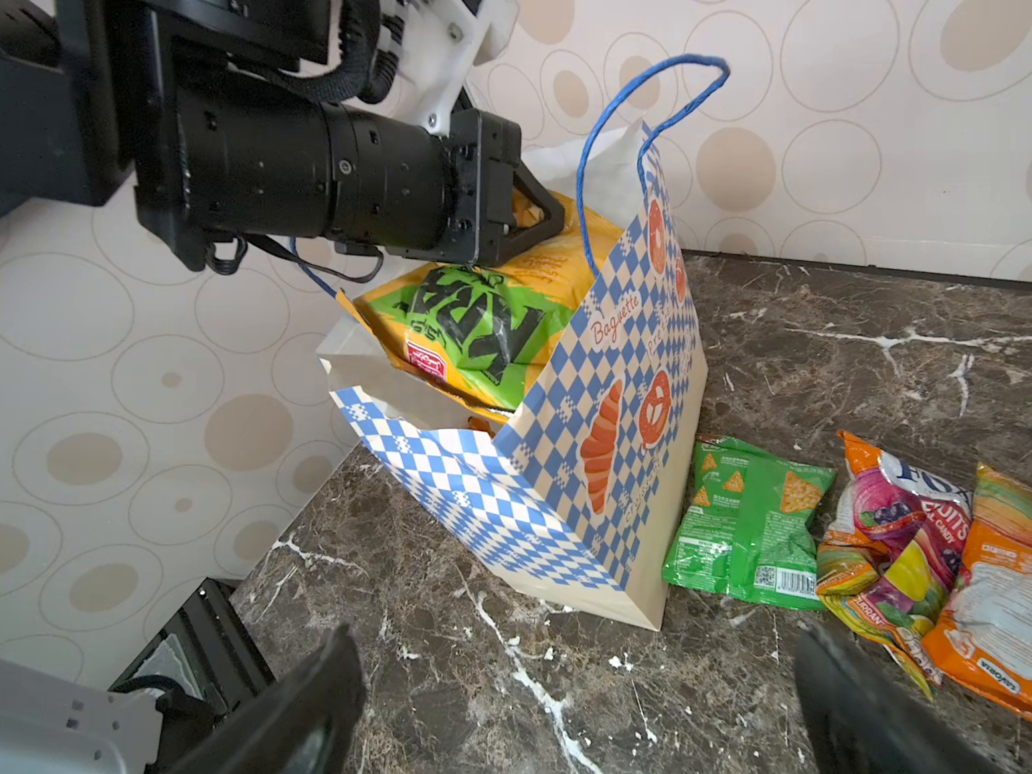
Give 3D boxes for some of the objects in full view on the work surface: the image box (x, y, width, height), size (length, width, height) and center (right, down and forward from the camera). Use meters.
- blue checkered paper bag: [331, 124, 375, 505], [0.246, 0.117, 0.273], [0.079, 0.048, 0.329] m

